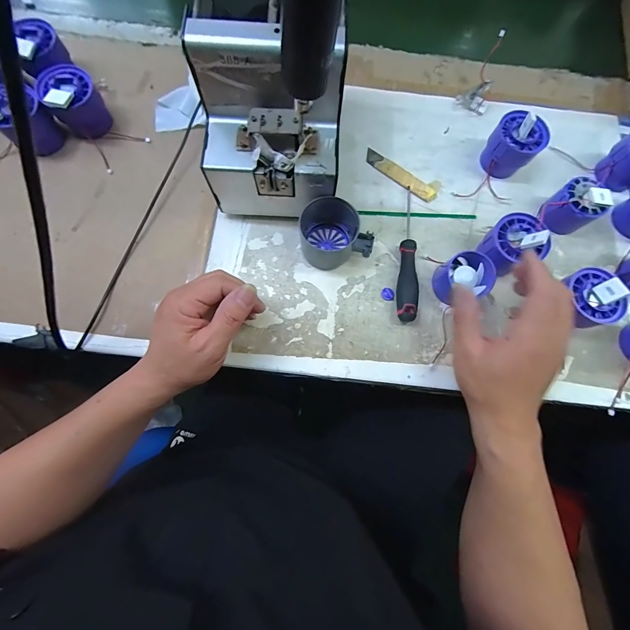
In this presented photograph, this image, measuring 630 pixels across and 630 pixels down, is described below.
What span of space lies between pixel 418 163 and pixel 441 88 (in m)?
0.127

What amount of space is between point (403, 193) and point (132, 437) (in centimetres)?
38.6

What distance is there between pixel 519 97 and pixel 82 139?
0.555 meters

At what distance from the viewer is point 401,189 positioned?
37.3cm

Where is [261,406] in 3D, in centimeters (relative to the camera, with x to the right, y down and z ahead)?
(-7.9, 13.4, 45.2)

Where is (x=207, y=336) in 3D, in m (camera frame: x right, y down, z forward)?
(-0.087, 0.018, 0.252)

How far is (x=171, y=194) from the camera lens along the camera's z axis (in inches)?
14.09

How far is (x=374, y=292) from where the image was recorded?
343 millimetres

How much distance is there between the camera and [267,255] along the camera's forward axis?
1.150ft

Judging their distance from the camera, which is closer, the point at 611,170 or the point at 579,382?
the point at 579,382

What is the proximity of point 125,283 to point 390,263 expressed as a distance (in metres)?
0.290

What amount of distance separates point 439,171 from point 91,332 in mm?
437

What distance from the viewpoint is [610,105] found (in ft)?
1.356

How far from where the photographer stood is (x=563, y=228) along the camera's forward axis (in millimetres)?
354

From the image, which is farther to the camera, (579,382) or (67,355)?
(67,355)

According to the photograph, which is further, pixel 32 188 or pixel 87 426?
pixel 87 426

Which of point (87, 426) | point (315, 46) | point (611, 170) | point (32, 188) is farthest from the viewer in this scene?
point (611, 170)

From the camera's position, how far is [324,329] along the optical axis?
0.331 metres

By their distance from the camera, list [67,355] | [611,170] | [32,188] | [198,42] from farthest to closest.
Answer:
[67,355], [611,170], [198,42], [32,188]

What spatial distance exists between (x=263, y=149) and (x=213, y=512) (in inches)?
12.85

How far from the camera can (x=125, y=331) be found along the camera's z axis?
322mm

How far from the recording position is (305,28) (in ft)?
0.582

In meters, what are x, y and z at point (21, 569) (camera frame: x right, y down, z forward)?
(-0.209, 0.181, 0.221)
